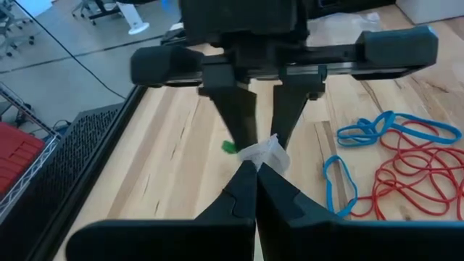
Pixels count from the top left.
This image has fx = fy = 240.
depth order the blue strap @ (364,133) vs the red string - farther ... The blue strap.
